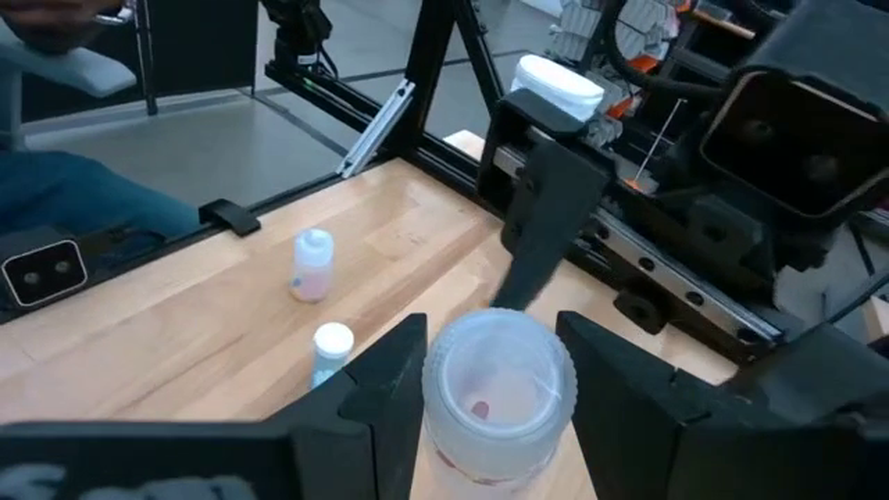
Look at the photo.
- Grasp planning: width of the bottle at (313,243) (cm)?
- about 3.0 centimetres
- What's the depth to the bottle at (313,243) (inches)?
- about 14.7 inches
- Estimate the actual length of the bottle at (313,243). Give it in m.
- about 0.065 metres
